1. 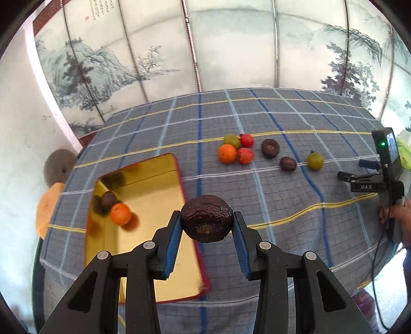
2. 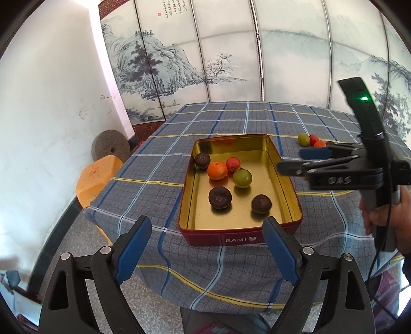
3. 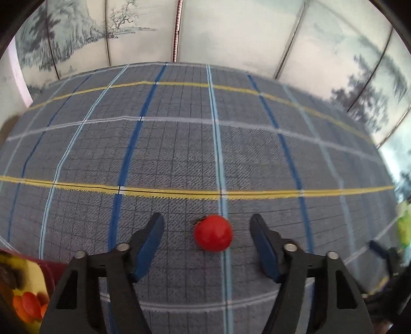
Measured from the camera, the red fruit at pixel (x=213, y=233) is 11.5 cm away.
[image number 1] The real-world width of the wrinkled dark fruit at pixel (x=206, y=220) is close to 3.7 cm.
